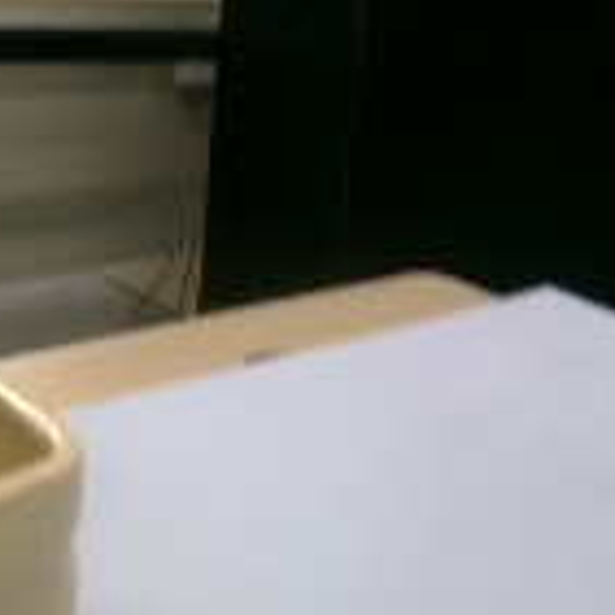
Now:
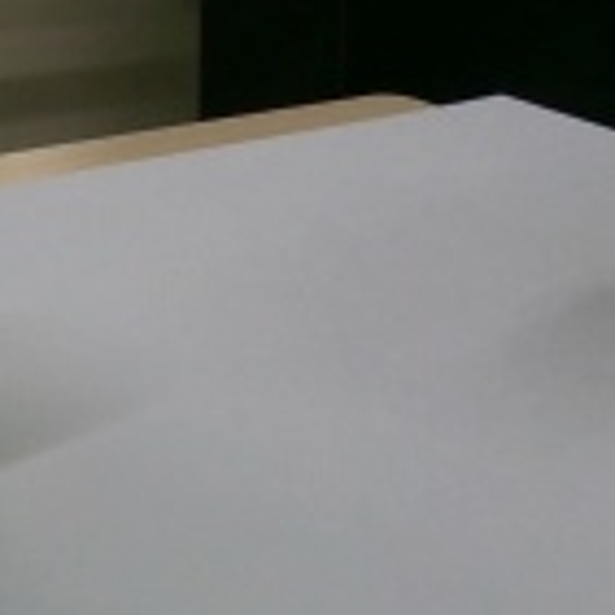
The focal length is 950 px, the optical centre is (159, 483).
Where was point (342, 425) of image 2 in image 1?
out of view
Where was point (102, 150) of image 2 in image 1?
[151, 349]
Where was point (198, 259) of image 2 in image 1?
[285, 524]
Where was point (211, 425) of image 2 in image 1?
out of view
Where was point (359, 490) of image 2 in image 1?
out of view
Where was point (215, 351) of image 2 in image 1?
out of view
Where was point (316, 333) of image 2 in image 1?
out of view
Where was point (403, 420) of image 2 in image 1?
out of view
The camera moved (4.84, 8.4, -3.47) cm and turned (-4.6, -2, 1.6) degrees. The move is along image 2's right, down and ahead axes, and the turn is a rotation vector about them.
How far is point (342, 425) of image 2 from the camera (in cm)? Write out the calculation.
In image 1: out of view, so can't triangulate
Estimated depth ~ 32.1 cm
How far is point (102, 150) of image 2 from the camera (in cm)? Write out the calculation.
In image 1: (151, 349)
Lens distortion: small
Without the rotation = (151, 349) rotated by (4.6, 2, -1.6) degrees = (179, 270)
Disparity in y = 270 - 150 = 120 px
Pixels from centre = 270 - 483 = -213 px
Depth = (focal length * move down - pixels from centre * move ahead) / disparity = (950 * 8.4 - (-213) * (-3.47)) / 120 = (7980 - 739.11) / 120 = 7240.89 / 120 = 60.3 cm
